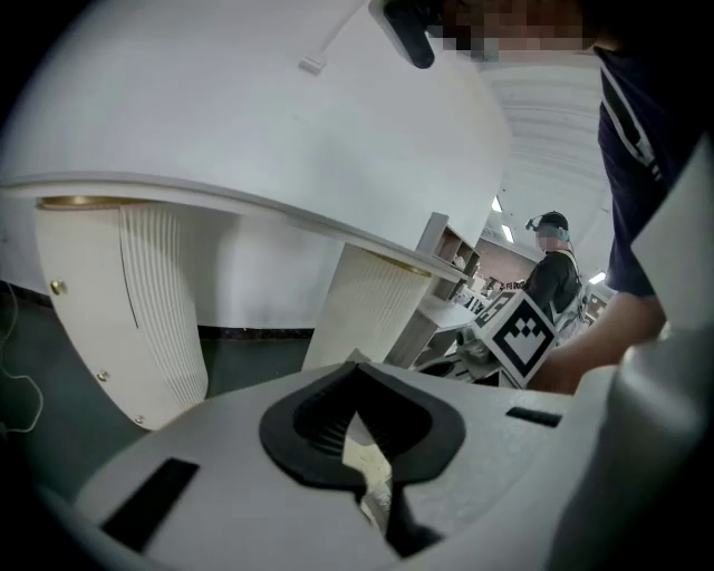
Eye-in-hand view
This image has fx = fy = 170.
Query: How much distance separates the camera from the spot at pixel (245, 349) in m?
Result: 0.786 metres.
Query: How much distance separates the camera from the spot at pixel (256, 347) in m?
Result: 0.827 metres.
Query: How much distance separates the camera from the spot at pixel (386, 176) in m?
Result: 0.802 metres.
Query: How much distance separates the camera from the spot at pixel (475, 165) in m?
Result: 1.120 metres.
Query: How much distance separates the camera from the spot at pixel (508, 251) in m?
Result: 4.269 metres.
